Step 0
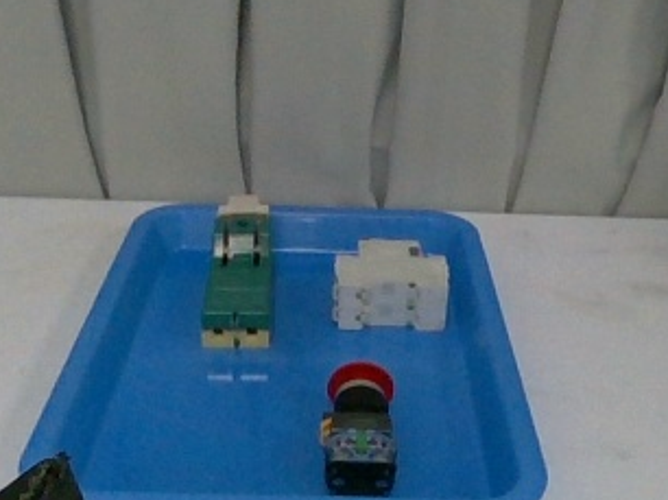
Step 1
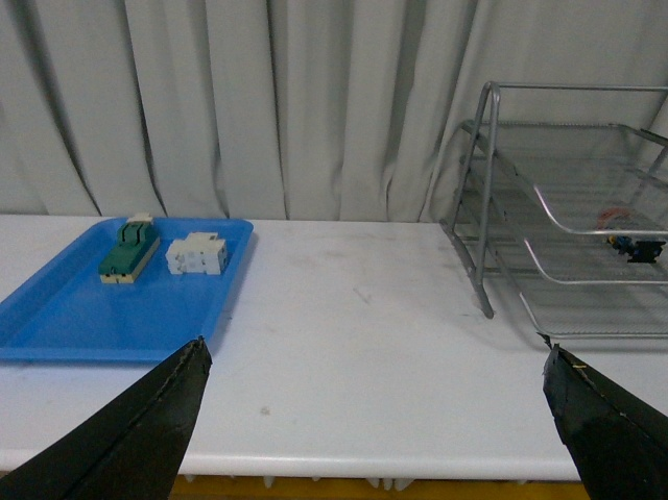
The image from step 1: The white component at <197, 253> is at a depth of 22.9 inches.
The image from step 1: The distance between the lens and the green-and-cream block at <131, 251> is 23.3 inches.
